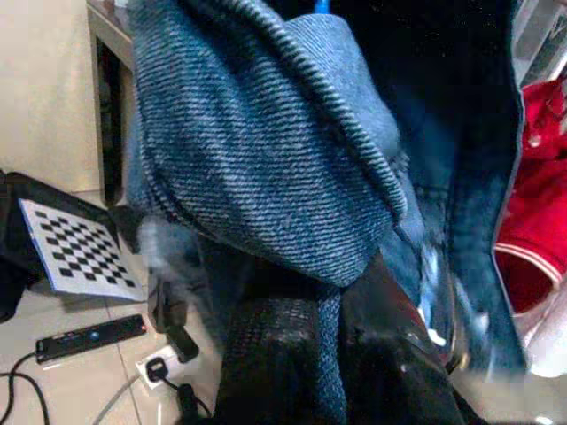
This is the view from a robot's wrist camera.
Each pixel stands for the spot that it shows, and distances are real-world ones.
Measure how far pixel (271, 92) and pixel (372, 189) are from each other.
23 mm

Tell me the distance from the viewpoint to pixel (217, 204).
58 mm

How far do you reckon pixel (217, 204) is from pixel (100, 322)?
1069 mm

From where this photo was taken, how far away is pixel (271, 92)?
56 mm

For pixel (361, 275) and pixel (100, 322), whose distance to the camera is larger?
pixel (100, 322)

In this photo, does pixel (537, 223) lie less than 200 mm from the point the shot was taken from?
no

